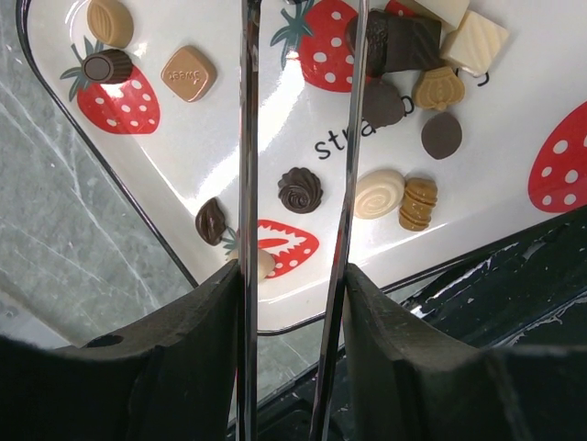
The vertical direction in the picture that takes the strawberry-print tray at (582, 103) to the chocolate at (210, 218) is down.
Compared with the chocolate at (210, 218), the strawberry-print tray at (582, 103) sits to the right in the photo.
